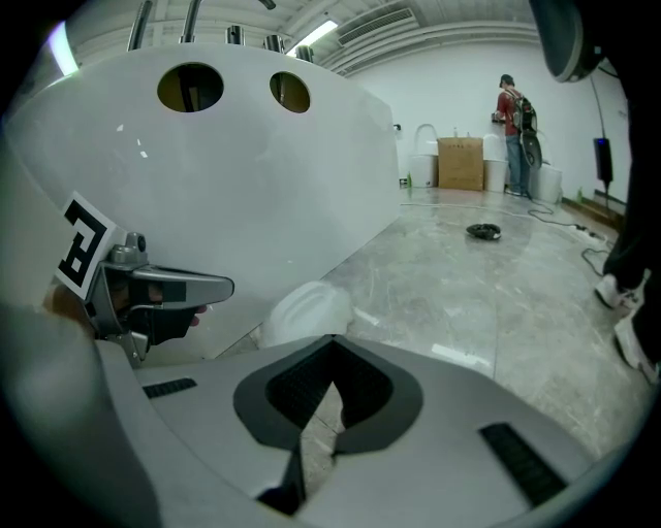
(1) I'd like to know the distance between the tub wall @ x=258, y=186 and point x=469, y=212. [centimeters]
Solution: Approximately 101.3 centimeters.
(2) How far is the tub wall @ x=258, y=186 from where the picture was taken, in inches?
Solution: The tub wall @ x=258, y=186 sits about 9.4 inches away.
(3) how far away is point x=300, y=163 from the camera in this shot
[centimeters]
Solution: 28.6 centimeters from the camera.
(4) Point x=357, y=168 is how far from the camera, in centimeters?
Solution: Depth: 42.6 centimeters.
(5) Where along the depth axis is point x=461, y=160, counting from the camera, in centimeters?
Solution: Close to 128.2 centimeters.
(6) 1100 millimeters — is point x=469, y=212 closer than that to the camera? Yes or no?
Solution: Yes.
